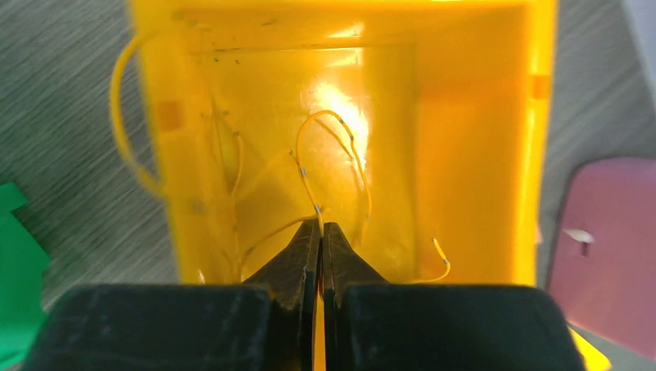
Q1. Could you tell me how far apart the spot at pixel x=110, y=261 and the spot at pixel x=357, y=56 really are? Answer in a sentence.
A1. The distance separating the spot at pixel x=110, y=261 and the spot at pixel x=357, y=56 is roughly 153 millimetres.

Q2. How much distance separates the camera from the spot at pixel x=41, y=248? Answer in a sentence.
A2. From the viewpoint of this photo, the spot at pixel x=41, y=248 is 153 millimetres away.

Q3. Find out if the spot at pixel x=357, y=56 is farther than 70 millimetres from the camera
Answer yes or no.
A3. yes

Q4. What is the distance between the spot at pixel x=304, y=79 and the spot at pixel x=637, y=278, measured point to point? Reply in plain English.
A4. Straight-line distance, the spot at pixel x=304, y=79 to the spot at pixel x=637, y=278: 209 millimetres.

